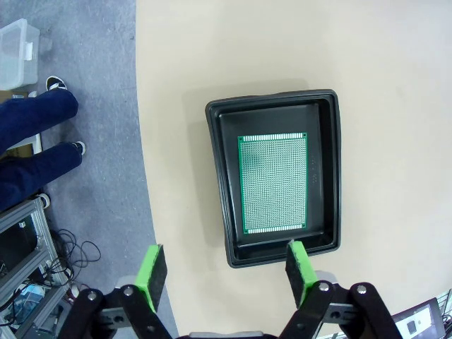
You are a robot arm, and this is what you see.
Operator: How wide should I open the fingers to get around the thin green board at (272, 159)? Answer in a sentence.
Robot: I'd say 3.1 inches.
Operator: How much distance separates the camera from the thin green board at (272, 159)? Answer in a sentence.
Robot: I'd say 11.2 inches.
